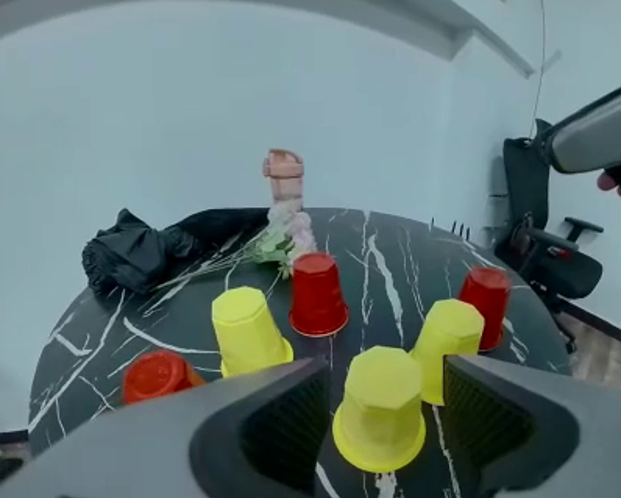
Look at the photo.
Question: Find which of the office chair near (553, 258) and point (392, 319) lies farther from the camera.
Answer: I think the office chair near (553, 258).

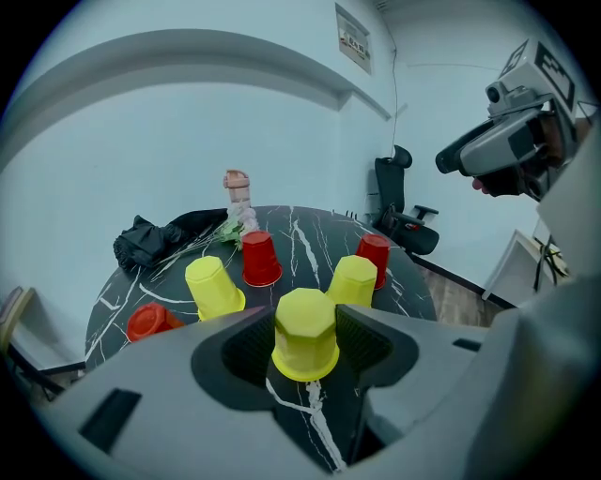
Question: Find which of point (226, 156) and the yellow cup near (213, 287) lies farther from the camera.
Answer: I think point (226, 156).

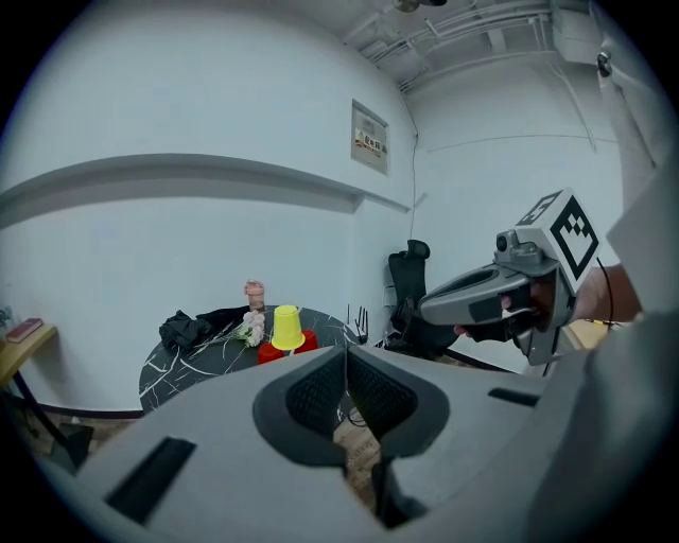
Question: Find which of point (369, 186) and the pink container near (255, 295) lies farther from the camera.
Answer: I think point (369, 186).

